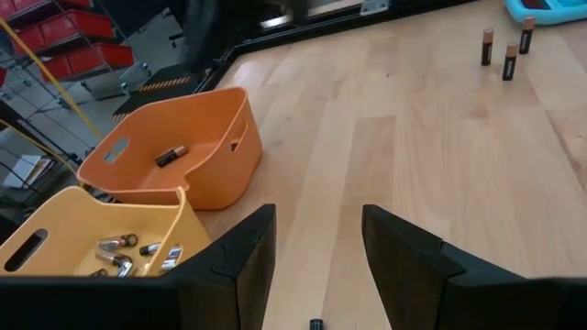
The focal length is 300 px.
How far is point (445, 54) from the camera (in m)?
0.408
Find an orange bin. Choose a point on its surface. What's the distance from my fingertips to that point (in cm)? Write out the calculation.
Where the fingertips would meet: at (323, 220), depth: about 11.0 cm
Orange bin: at (204, 122), depth: about 40.9 cm
Ahead = object depth - fingertip depth = 40.9 - 11.0 = 29.9 cm
Right of the fingertips: about -13.6 cm
Down from the fingertips: about -8.3 cm
Total distance = sqrt(ahead^2 + right^2 + down^2) = sqrt(29.9^2 + (-13.6)^2 + (-8.3)^2) = 33.9 cm
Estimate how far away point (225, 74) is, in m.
0.620
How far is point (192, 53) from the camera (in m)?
0.268
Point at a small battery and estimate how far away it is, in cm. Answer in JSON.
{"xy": [111, 243], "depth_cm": 33.8}
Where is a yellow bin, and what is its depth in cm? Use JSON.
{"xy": [74, 220], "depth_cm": 33.8}
